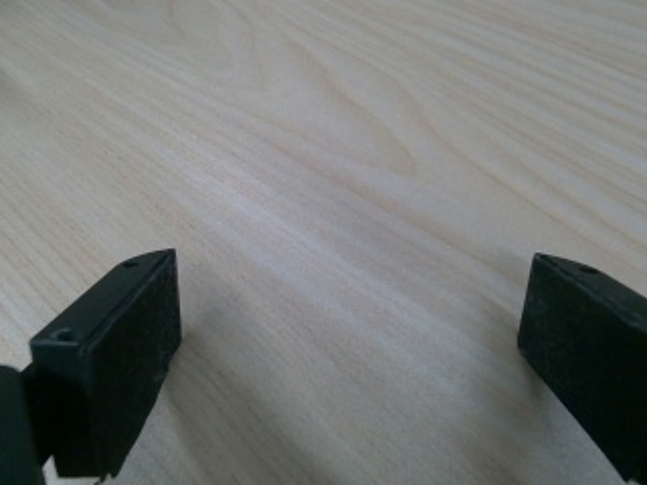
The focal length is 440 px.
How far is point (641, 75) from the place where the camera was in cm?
15.0

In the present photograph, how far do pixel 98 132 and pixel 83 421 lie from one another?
102 mm

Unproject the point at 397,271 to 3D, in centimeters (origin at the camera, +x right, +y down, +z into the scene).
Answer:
(1.9, 0.7, 11.3)

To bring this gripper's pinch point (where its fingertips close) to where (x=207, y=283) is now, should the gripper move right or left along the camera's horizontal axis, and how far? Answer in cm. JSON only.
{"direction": "left", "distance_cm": 3.4}

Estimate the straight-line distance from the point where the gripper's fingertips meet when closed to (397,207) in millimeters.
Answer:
25

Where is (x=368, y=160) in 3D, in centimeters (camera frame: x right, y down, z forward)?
(1.3, -2.4, 13.0)

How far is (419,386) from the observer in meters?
0.100

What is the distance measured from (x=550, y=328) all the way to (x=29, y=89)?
0.164 meters

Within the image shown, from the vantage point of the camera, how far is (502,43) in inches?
6.16

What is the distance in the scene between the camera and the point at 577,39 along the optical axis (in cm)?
15.8

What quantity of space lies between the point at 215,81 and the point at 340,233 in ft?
0.228

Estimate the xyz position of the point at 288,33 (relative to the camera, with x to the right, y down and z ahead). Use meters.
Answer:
(-0.013, -0.075, 0.156)

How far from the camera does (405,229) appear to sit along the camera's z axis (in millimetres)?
119

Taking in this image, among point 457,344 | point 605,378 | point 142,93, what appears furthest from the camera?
point 142,93

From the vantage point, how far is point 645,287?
0.373 feet

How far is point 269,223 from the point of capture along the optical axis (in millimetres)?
119

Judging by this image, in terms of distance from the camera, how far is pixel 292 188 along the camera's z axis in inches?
4.89

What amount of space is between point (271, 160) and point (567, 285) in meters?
0.083

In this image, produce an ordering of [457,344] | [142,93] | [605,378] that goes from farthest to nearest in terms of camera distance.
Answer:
1. [142,93]
2. [457,344]
3. [605,378]

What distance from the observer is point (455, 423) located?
9.6cm

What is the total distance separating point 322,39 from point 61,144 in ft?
0.305

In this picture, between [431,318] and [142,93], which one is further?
[142,93]

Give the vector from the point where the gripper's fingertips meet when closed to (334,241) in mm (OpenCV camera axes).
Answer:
(-2, -7, 4)

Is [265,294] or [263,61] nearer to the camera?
[265,294]

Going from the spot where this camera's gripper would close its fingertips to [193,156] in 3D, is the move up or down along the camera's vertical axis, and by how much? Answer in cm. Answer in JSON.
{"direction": "up", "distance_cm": 3.2}

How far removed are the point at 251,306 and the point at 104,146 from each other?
0.227ft

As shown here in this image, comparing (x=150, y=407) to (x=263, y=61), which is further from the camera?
(x=263, y=61)
